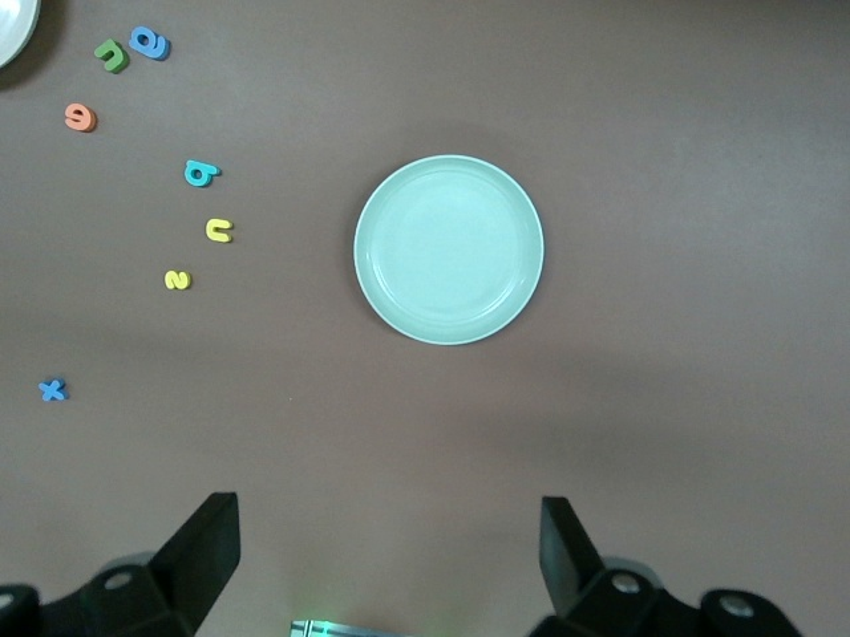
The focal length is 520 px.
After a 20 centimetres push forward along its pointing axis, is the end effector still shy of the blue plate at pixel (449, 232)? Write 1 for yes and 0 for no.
1
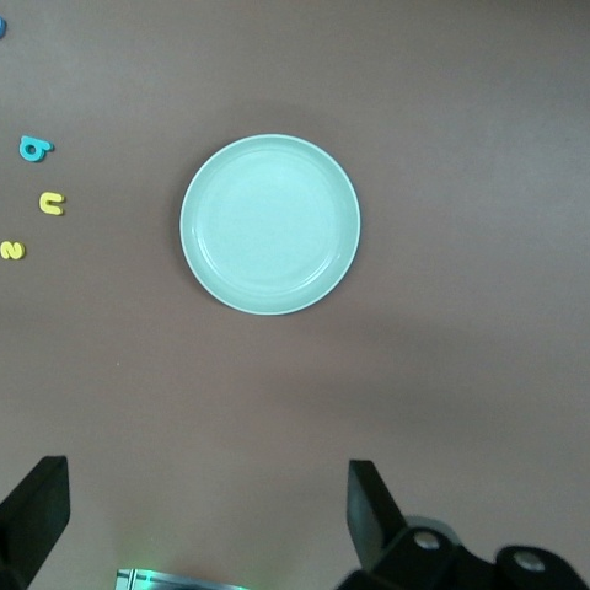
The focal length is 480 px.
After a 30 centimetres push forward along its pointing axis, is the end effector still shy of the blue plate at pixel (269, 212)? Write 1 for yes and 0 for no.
1
